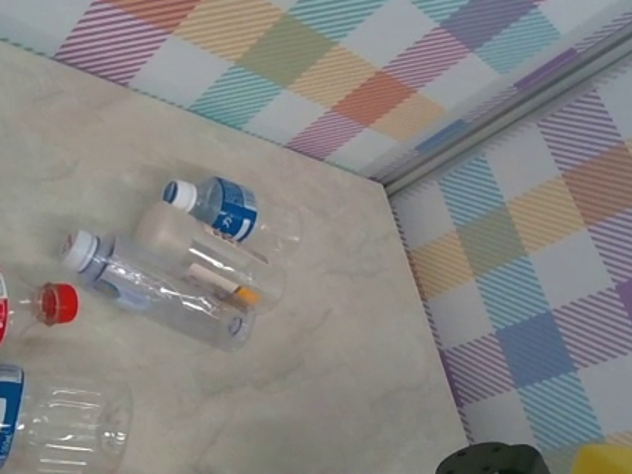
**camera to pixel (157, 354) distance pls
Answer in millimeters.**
Depth: 506 mm.

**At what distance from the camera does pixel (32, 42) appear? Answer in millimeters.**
I'd estimate 561 mm.

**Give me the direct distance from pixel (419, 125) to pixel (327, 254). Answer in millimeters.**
Somewhere around 268 mm.

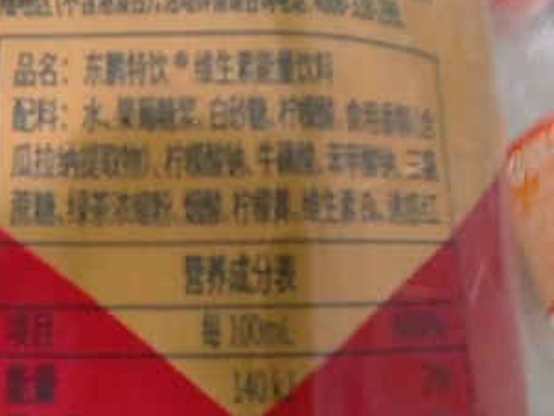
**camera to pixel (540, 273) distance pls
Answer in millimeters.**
Depth: 181 mm.

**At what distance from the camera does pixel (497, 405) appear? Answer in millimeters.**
I'd estimate 58 mm.

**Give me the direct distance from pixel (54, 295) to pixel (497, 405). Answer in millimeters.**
Somewhere around 34 mm.

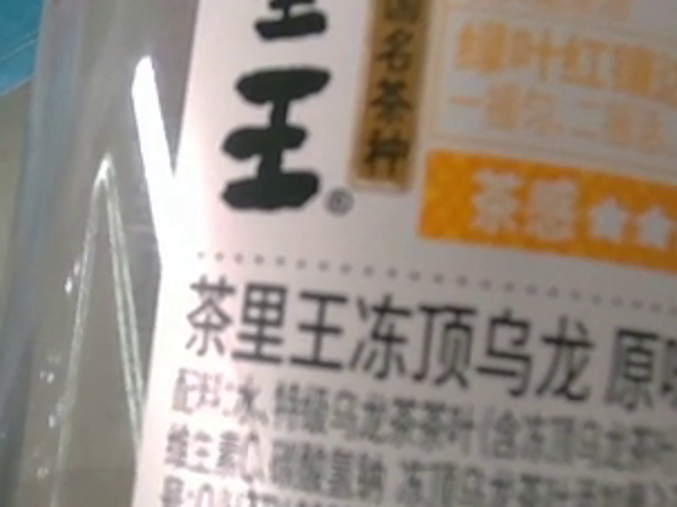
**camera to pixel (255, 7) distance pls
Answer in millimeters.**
Depth: 54 mm.

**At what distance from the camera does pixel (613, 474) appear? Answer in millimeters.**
I'd estimate 50 mm.

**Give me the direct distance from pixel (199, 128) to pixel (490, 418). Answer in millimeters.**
Somewhere around 25 mm.

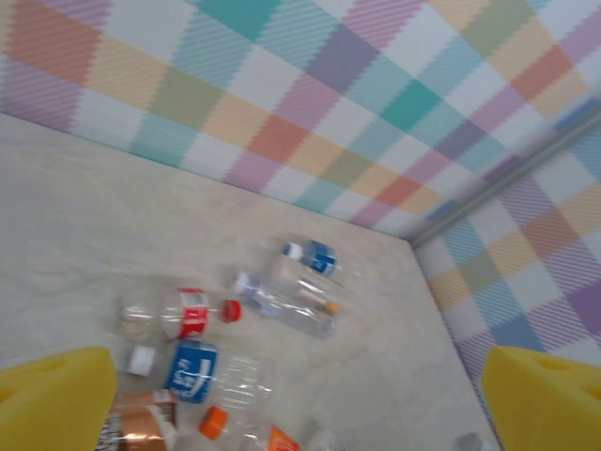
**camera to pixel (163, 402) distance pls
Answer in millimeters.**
Depth: 357 mm.

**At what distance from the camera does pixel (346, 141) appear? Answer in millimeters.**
I'd estimate 700 mm.

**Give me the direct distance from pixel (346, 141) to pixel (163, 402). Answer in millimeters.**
Somewhere around 529 mm.

